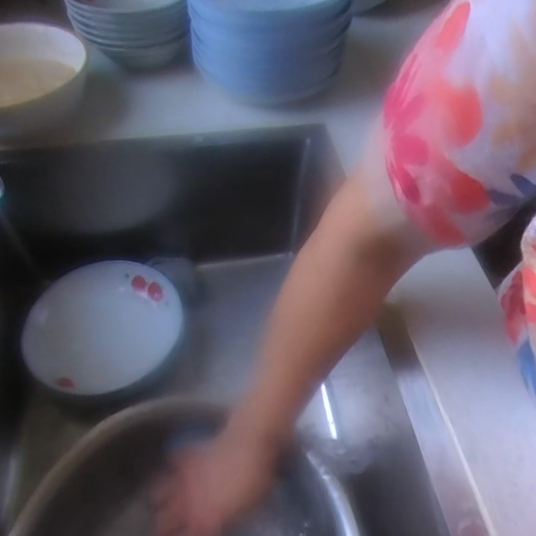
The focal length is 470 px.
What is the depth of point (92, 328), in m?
0.528
